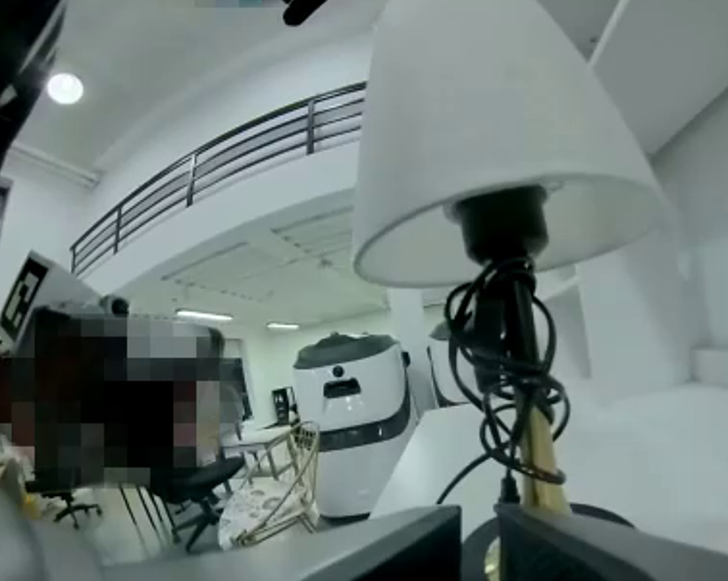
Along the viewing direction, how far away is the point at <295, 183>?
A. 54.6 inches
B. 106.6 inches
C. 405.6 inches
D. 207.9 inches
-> B
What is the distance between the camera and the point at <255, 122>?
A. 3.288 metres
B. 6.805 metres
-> A
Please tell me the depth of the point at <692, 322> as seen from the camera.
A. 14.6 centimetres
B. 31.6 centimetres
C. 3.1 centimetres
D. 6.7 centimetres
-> B
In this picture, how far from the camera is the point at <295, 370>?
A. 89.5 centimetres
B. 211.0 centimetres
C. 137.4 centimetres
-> C
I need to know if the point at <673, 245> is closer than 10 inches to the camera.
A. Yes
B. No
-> B
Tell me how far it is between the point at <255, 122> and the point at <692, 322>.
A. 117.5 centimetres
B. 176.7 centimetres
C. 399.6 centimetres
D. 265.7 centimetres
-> C
